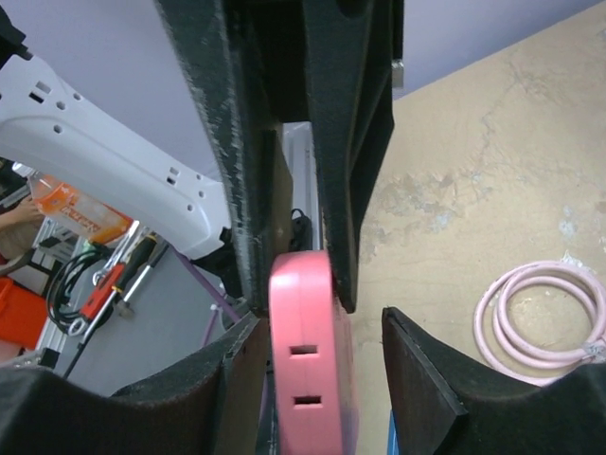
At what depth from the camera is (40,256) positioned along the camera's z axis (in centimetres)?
244.8

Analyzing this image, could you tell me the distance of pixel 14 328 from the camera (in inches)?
85.40

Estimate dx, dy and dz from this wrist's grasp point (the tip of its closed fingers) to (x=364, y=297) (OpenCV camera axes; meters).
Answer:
(0.059, 0.048, 0.298)

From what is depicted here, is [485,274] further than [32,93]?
Yes

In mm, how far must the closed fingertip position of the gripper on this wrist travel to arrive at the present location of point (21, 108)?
257

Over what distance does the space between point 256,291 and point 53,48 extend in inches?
23.81

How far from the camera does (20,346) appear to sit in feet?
7.332

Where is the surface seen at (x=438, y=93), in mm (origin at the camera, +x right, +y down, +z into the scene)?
(185, -182, 548)

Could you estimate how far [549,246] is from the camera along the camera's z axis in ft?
1.182

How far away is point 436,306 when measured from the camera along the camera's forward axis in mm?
393

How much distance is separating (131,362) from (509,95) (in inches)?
24.22

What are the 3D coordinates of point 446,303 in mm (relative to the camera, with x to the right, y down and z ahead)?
(139, 74, 388)

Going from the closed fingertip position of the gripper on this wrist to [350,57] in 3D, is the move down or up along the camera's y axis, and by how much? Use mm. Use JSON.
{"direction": "up", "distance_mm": 69}

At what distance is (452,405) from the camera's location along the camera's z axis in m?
0.060

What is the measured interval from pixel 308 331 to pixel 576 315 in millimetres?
316

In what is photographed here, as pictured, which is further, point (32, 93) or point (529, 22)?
point (529, 22)

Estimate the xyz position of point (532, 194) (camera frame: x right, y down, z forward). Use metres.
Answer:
(0.230, -0.033, 0.396)

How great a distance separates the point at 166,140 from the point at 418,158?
42.2cm

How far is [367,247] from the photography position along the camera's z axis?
0.478 m

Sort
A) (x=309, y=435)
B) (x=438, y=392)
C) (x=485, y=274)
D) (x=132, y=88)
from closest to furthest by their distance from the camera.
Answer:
1. (x=438, y=392)
2. (x=309, y=435)
3. (x=485, y=274)
4. (x=132, y=88)

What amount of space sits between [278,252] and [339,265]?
0.021m

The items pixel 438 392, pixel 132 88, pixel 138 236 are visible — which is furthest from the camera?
pixel 138 236

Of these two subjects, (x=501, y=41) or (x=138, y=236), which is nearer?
(x=501, y=41)

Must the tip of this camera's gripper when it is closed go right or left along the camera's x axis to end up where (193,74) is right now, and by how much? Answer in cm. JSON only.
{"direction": "left", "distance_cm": 3.5}

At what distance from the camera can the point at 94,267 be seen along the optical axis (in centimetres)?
77.3

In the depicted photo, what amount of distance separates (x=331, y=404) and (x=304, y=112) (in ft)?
0.347

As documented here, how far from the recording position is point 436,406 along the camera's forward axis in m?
0.069
